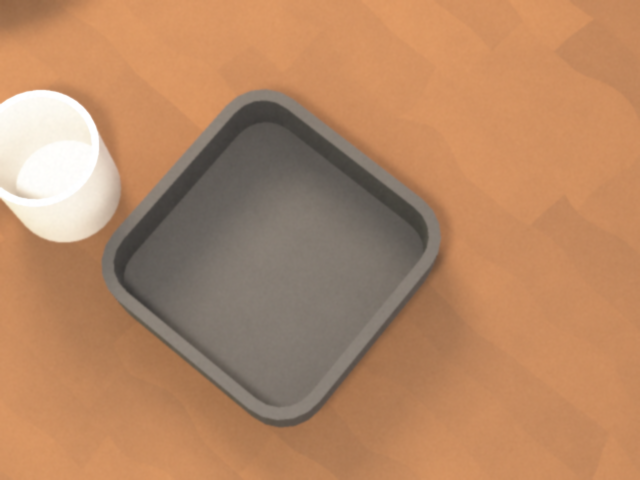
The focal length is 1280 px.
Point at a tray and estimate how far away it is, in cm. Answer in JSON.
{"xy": [272, 256], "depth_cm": 79.0}
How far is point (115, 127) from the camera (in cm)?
81.4
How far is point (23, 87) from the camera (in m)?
0.82
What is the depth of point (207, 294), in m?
0.79
